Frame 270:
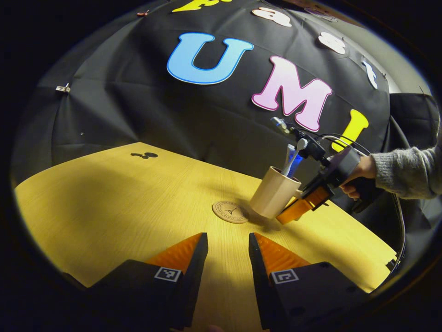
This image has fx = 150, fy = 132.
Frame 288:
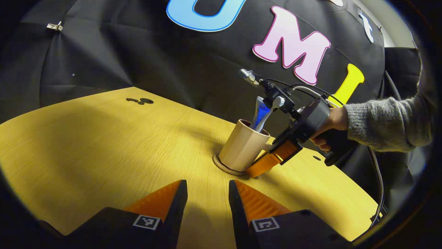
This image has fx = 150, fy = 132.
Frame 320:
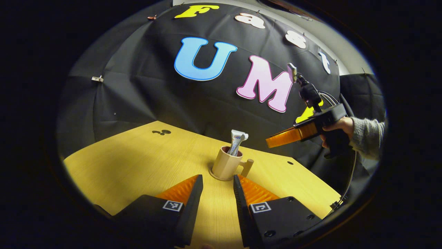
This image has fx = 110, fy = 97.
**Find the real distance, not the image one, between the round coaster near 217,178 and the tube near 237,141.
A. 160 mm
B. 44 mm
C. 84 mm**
A

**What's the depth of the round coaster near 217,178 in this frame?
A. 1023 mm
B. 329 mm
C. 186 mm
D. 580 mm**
B

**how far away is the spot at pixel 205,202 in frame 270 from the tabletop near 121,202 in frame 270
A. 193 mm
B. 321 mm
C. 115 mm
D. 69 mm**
A

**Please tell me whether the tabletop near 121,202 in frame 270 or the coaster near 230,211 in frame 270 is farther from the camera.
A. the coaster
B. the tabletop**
A

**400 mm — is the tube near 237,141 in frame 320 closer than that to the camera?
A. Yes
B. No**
A

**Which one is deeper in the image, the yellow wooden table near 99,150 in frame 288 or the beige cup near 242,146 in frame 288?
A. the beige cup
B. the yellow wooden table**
A

